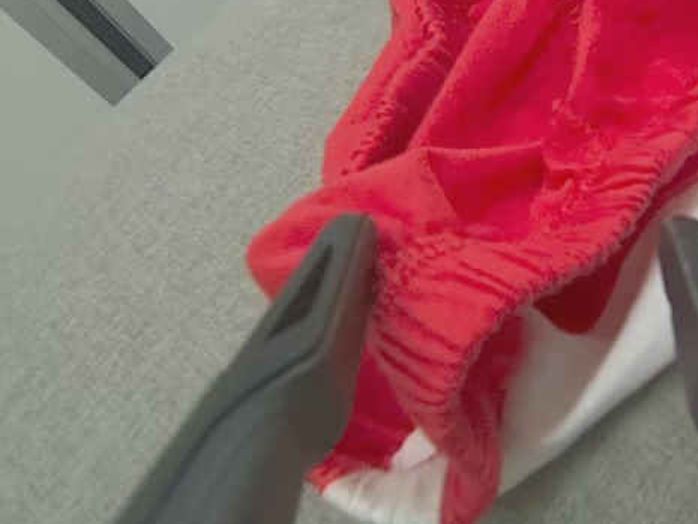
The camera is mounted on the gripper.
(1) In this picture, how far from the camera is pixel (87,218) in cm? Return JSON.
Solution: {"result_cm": 28.8}
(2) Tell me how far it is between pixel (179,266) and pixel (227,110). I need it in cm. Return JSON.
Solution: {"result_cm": 7.1}
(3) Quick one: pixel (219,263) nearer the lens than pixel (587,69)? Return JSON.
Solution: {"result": false}
